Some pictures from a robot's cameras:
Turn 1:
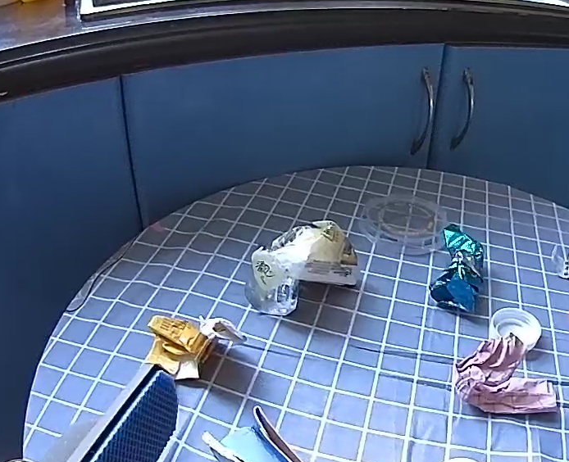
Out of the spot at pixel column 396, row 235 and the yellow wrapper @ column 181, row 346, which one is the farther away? the spot at pixel column 396, row 235
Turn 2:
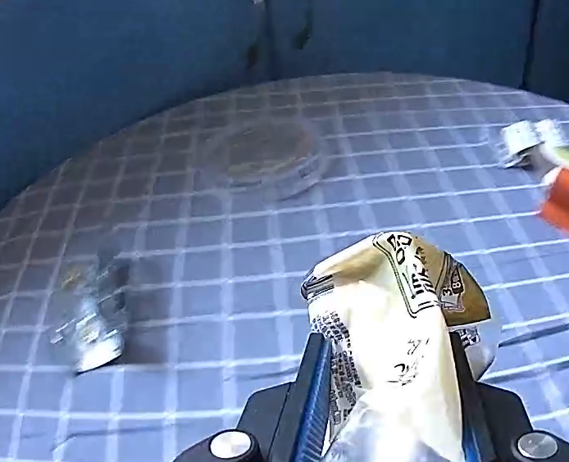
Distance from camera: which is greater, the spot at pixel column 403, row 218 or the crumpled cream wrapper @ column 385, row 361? the spot at pixel column 403, row 218
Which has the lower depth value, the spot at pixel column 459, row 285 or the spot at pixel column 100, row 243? the spot at pixel column 459, row 285
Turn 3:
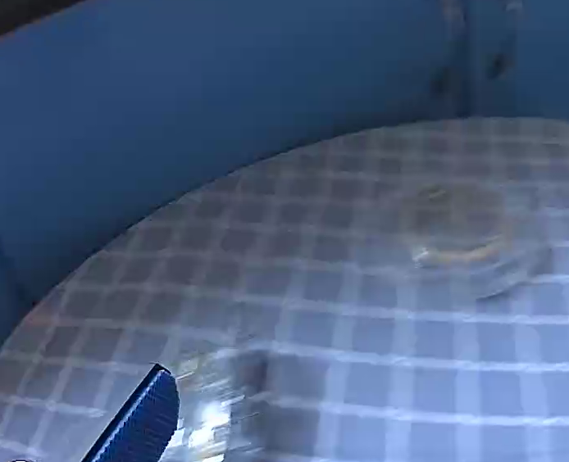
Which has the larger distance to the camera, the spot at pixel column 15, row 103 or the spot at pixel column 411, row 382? the spot at pixel column 15, row 103
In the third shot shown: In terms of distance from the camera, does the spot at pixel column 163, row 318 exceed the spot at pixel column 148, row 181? no
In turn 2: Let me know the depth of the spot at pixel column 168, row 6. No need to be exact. 39 cm
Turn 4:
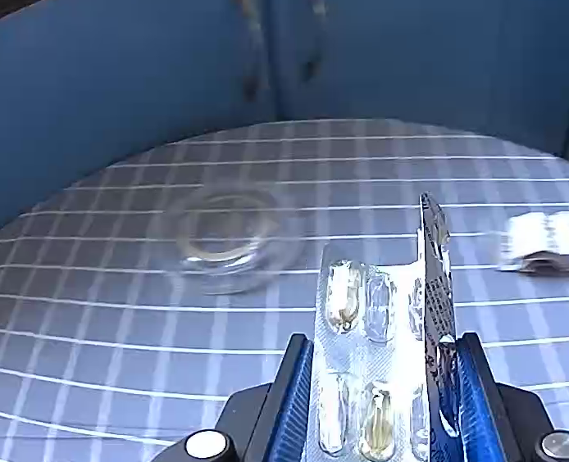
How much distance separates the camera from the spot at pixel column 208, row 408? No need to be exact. 22 cm
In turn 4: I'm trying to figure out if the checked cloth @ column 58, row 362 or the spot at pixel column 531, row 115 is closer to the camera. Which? the checked cloth @ column 58, row 362
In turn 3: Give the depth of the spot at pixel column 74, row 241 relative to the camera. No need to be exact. 31 cm
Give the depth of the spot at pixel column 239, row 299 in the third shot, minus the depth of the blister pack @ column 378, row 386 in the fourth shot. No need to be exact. 14 cm
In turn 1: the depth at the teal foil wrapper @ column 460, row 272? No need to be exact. 38 cm
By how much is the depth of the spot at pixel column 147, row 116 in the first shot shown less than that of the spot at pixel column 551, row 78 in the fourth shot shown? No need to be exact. 32 cm
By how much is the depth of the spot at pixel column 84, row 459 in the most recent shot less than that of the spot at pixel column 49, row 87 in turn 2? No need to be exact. 14 cm
